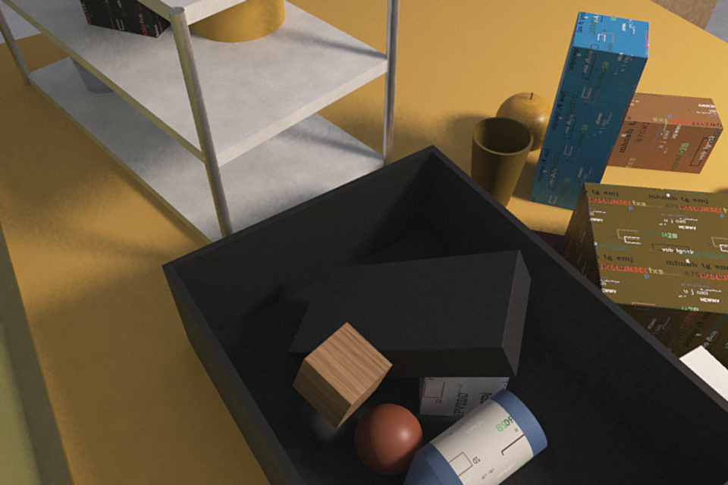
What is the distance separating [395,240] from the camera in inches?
28.66

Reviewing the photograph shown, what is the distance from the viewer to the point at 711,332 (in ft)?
1.895

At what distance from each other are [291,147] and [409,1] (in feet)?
1.484

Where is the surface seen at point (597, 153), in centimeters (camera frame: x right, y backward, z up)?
(25.8, -70.2, 9.9)

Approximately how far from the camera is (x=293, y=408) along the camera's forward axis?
591 mm

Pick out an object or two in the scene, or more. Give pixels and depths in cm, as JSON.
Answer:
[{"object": "box", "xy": [589, 105], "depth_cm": 66.3}]

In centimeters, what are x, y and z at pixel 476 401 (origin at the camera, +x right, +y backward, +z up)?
(10.0, -56.3, -14.1)

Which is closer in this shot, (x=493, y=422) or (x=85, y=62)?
(x=493, y=422)

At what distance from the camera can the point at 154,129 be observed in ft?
2.790

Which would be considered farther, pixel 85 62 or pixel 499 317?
pixel 85 62

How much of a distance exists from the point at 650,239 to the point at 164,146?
591 millimetres

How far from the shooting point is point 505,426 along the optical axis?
497 millimetres

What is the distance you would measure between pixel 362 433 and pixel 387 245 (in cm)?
25.4

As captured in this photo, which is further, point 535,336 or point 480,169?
point 480,169

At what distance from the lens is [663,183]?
80.6 centimetres

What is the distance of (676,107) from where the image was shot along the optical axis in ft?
2.586

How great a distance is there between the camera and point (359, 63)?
0.696 metres

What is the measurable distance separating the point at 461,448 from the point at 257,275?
25.8 centimetres
